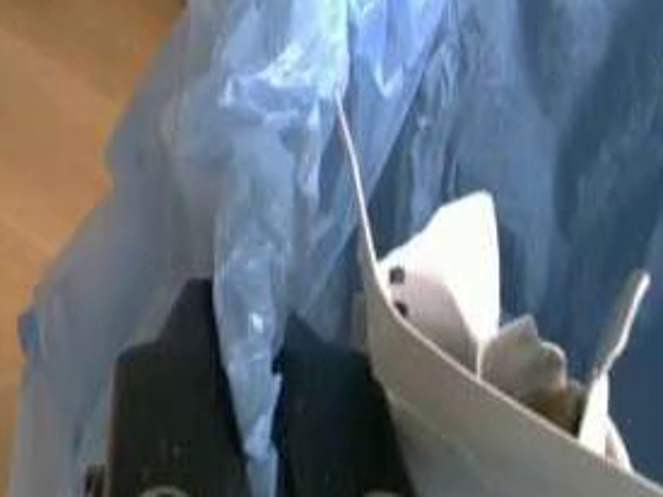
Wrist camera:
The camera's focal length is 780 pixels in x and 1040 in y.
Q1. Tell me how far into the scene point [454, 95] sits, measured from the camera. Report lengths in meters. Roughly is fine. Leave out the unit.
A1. 0.19

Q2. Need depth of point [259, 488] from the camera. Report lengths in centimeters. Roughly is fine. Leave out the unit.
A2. 10

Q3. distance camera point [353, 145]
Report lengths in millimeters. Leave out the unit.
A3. 141

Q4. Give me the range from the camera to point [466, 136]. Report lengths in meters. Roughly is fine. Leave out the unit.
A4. 0.20

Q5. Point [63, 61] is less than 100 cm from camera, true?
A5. yep

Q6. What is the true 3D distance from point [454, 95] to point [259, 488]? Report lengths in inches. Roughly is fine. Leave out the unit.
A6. 4

